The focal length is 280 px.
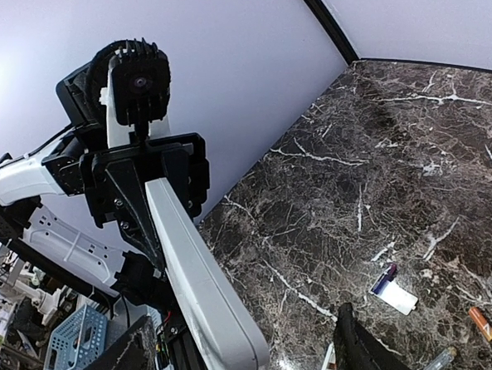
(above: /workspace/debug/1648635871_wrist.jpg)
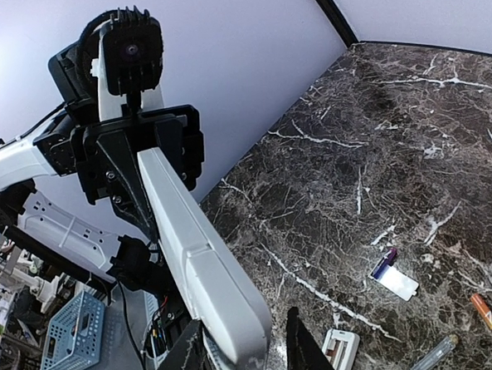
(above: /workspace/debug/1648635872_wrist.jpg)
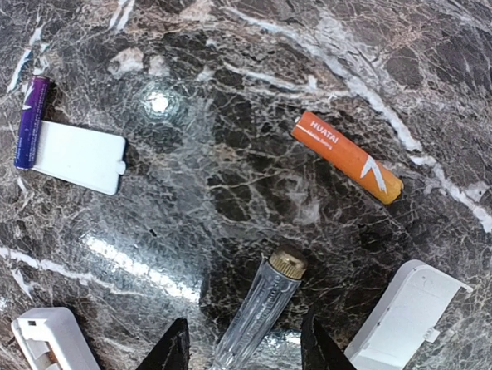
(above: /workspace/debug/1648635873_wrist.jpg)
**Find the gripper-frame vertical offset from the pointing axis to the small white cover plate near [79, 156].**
0.052 m up in the wrist view.

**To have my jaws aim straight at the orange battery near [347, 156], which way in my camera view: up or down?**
Direction: up.

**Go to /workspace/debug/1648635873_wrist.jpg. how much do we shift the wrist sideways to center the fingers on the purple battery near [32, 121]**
0.094 m to the left or so.

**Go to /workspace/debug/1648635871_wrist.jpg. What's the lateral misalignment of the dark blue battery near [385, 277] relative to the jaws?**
Should be 0.170 m to the right.

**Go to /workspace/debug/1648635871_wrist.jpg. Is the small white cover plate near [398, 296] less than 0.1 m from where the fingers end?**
no

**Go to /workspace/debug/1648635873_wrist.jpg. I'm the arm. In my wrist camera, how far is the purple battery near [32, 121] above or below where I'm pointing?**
Offset is 0.070 m up.

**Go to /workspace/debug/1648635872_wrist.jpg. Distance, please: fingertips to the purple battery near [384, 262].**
Approximately 0.266 m.

